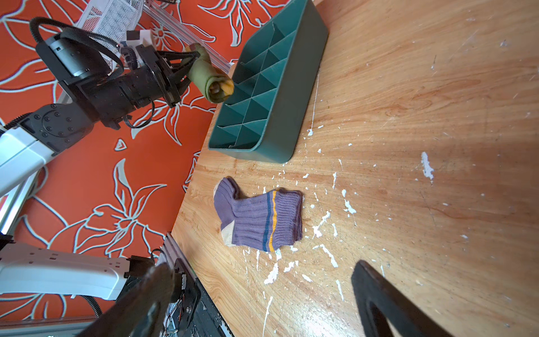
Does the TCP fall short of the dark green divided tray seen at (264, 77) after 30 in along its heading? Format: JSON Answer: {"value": false}
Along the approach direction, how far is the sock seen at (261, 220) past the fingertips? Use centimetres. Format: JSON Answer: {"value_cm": 20}
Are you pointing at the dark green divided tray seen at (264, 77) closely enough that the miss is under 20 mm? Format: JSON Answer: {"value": false}
